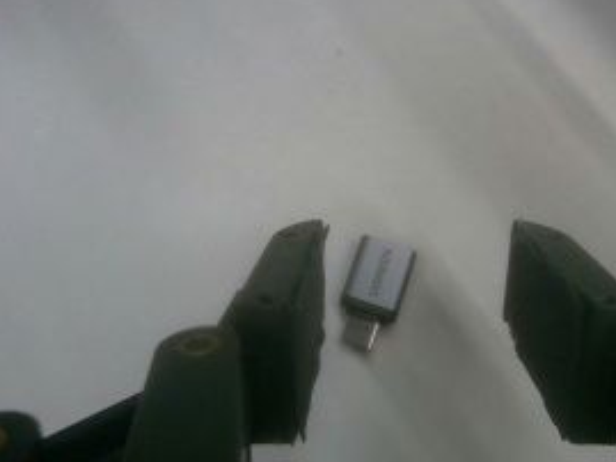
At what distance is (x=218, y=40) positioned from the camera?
151 millimetres

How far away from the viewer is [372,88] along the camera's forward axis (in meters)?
0.143

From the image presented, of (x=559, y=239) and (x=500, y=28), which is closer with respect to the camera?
(x=559, y=239)

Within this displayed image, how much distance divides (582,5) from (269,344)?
14.9 centimetres

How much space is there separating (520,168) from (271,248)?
0.082 m

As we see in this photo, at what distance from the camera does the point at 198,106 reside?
0.145m

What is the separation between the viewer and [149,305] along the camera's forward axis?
130mm

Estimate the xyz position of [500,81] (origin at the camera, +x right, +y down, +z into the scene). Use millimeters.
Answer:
(57, -45, 142)

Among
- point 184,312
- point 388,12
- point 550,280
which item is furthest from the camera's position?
point 388,12

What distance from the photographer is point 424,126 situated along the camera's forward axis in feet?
0.456

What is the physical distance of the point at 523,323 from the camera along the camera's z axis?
0.087m

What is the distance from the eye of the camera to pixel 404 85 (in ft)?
0.470

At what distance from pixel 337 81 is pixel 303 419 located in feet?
0.326

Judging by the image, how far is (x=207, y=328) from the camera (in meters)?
0.071

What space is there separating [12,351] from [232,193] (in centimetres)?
6.4

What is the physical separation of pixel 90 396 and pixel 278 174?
2.77 inches

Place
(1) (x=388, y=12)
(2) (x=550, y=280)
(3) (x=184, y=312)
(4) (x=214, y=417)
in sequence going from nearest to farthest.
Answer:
(4) (x=214, y=417)
(2) (x=550, y=280)
(3) (x=184, y=312)
(1) (x=388, y=12)

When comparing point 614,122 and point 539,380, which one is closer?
point 539,380

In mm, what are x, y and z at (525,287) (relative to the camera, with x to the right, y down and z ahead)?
(39, 10, 86)

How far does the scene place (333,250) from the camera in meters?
0.131

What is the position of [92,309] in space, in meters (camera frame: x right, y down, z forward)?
(-0.052, 0.019, 0.131)

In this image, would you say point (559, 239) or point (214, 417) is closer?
point (214, 417)

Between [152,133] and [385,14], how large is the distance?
7.8 centimetres
